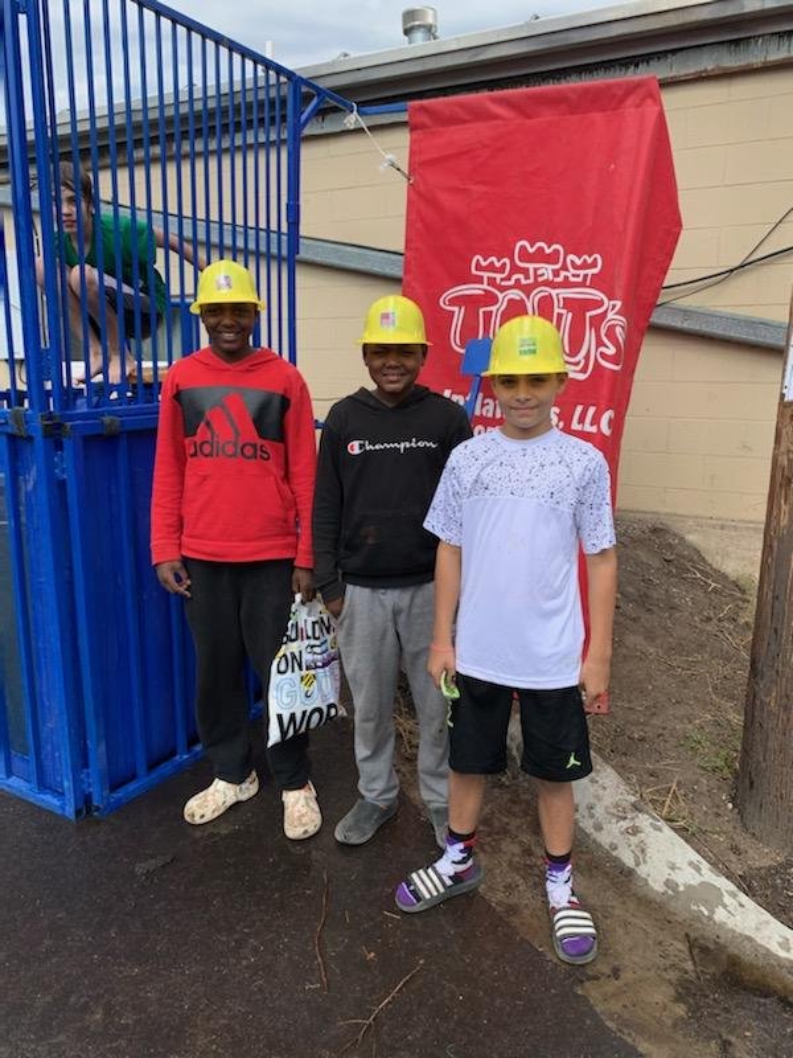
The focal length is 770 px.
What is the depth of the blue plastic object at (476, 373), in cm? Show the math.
Endpoints: (483, 337), (469, 419)
Real span ≈ 37.3 cm
Span in the image = sqrt((483 - 469)^2 + (419 - 337)^2) = 83 px
Depth = focal length * real span / span in the image = 770 * 37.3 / 83 = 346.0 cm
